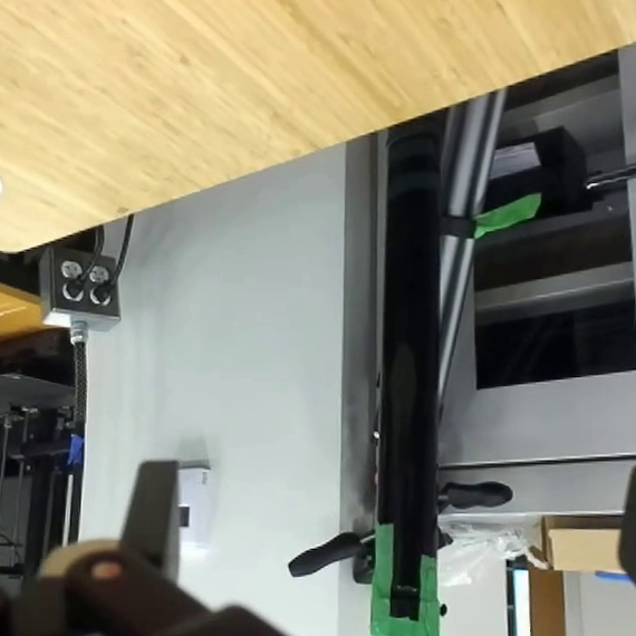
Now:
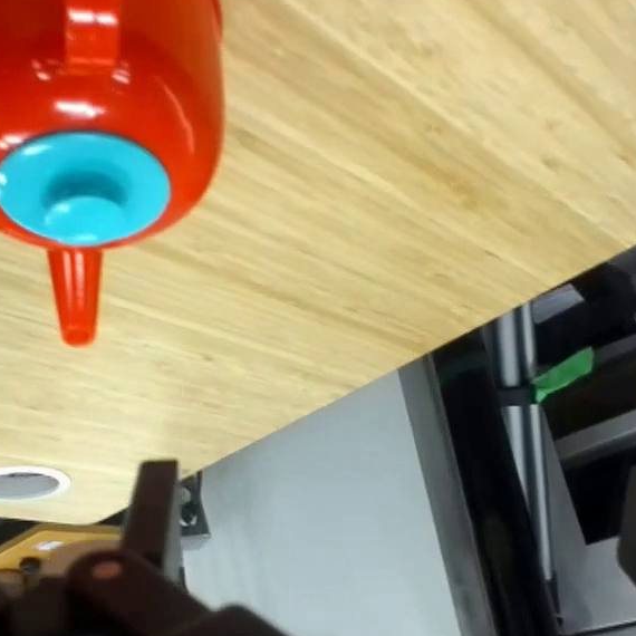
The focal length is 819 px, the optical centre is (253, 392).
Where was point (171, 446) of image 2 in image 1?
[115, 170]
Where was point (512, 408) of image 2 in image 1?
[450, 238]
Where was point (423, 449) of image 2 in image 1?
[352, 267]
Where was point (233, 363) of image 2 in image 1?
[207, 76]
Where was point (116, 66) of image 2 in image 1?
out of view
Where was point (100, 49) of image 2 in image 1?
out of view
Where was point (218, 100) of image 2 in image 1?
out of view
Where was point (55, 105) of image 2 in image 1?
out of view
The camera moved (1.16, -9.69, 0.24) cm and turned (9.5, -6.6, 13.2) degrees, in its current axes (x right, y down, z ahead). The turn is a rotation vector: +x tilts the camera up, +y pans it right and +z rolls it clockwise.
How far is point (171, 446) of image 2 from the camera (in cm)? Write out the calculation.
In image 1: (115, 170)
Lens distortion: small
Without the rotation = (115, 170) rotated by (-9.5, 6.6, -13.2) degrees = (183, 337)
Disparity in y = 337 − 446 = -109 px
Pixels from centre = 337 − 392 = -55 px
Depth = (focal length × move down − pixels from centre × move ahead) ÷ disparity = (819 × (-9.69) − (-55) × 0.24) ÷ (-109) = (-7936.11 − (-13.2)) ÷ (-109) = -7922.91 ÷ (-109) = 72.7 cm
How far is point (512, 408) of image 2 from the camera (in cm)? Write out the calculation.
In image 1: (450, 238)
Lens distortion: small
Without the rotation = (450, 238) rotated by (-9.5, 6.6, -13.2) degrees = (521, 320)
Disparity in y = 320 − 408 = -88 px
Pixels from centre = 320 − 392 = -72 px
Depth = (focal length × move down − pixels from centre × move ahead) ÷ disparity = (819 × (-9.69) − (-72) × 0.24) ÷ (-88) = (-7936.11 − (-17.28)) ÷ (-88) = -7918.83 ÷ (-88) = 90.0 cm
